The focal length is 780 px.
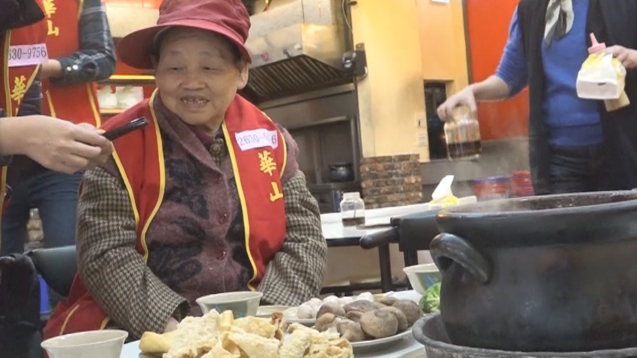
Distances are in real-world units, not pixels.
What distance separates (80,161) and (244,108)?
0.74 m

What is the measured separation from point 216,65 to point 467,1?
7.49 m

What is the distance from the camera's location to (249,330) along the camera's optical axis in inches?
43.9

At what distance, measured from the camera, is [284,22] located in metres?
8.67

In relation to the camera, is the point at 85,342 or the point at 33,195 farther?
the point at 33,195

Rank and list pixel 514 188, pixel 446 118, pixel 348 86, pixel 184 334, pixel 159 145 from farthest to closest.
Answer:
pixel 348 86 → pixel 514 188 → pixel 446 118 → pixel 159 145 → pixel 184 334

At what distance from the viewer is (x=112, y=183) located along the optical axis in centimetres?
193

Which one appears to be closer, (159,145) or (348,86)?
(159,145)

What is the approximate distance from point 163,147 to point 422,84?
671 cm

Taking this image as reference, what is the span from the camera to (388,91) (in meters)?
8.18

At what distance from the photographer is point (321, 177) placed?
875 centimetres

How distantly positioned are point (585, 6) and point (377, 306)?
2.36 metres

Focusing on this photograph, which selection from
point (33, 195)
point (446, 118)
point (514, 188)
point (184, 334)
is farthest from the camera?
point (514, 188)

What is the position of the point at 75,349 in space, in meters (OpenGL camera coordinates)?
(-0.36, -0.26, -1.16)

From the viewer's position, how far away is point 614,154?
305 centimetres

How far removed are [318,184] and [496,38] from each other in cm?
257

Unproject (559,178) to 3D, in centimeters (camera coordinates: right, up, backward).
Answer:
(98, 0, -320)

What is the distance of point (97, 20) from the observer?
3075 millimetres

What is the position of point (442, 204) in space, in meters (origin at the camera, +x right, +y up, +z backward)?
(0.53, -0.11, -3.34)

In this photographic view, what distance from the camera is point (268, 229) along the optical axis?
2.10 metres

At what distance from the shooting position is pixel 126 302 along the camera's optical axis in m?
1.80

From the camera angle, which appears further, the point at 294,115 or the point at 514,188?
the point at 294,115

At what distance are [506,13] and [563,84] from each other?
5.69 meters
